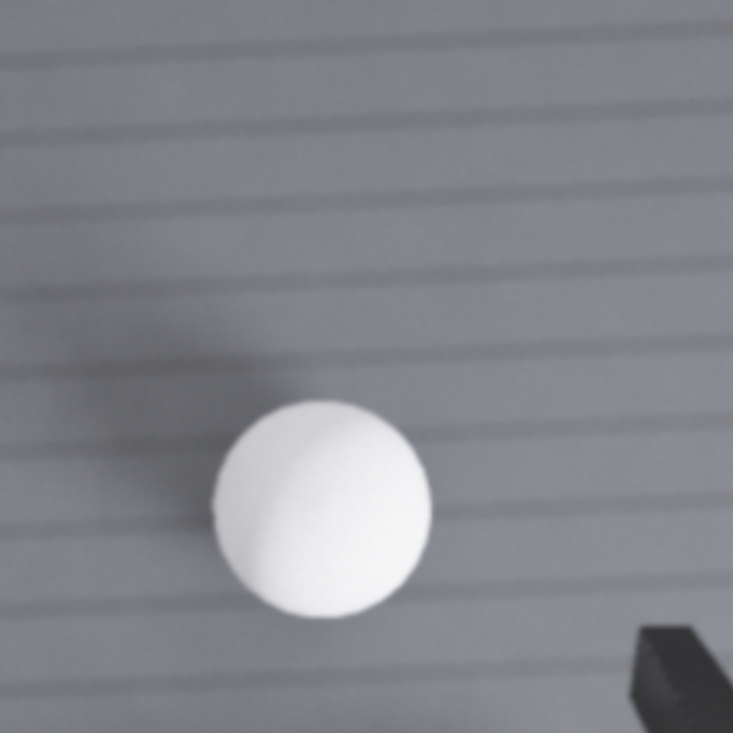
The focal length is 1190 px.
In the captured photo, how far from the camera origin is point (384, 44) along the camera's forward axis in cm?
26.2

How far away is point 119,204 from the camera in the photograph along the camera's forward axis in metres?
0.25

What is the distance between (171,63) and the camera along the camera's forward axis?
0.26 m

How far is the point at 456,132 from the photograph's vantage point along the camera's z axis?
26.0 cm

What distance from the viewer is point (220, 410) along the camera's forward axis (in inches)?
9.82

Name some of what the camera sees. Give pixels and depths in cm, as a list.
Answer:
- ball [322,508]: 20.7 cm
